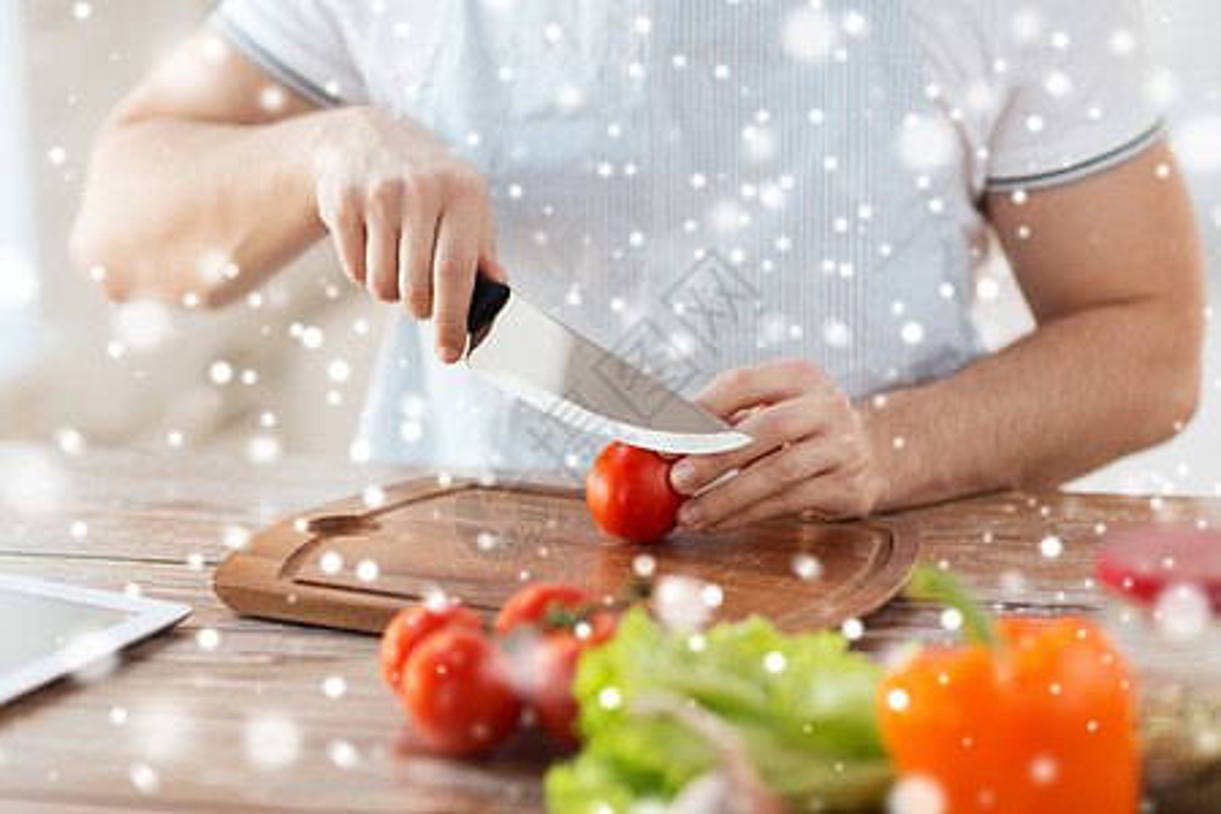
The red tomato seen at x=560, y=676 and the kitchen knife seen at x=582, y=378 differ in depth, and the closer of them is the red tomato.
The z-distance from the camera to the wooden cutting board seen at x=544, y=544 is 1202 mm.
A ruler laid along the wooden cutting board seen at x=544, y=544 would read about 399 mm.
